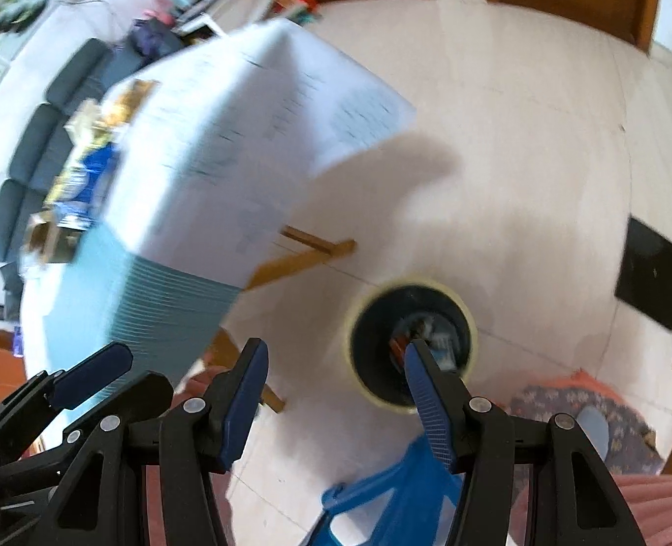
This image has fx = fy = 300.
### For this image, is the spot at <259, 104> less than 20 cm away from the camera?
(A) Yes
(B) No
(B) No

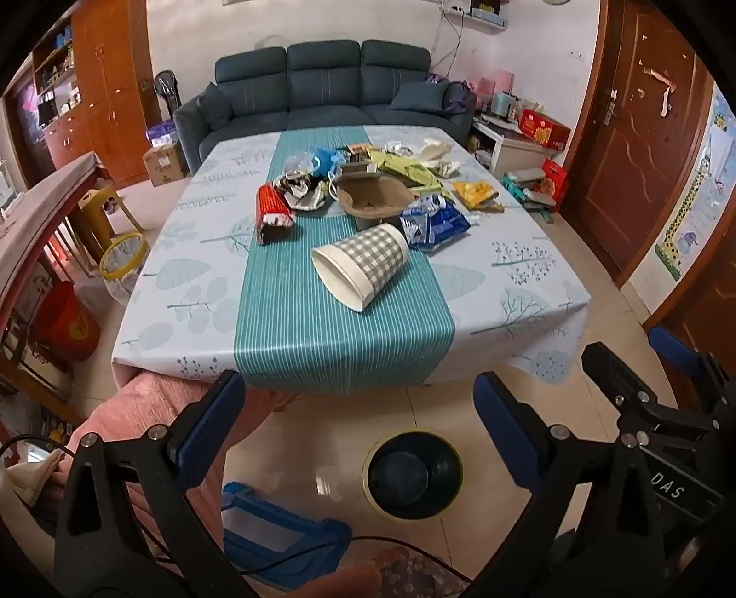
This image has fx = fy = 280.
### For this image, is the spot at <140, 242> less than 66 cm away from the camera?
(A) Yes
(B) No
(B) No

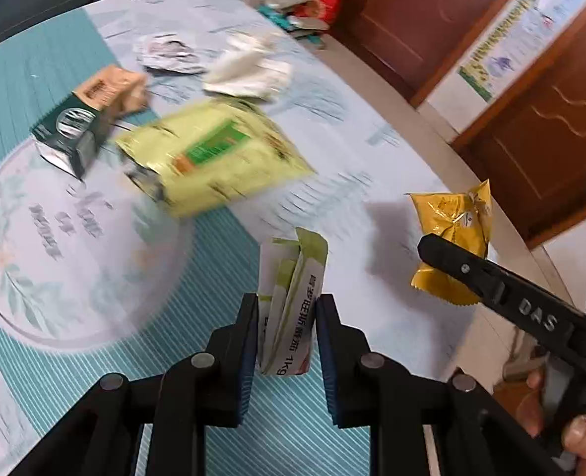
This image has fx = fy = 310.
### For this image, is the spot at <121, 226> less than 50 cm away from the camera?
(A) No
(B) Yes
(B) Yes

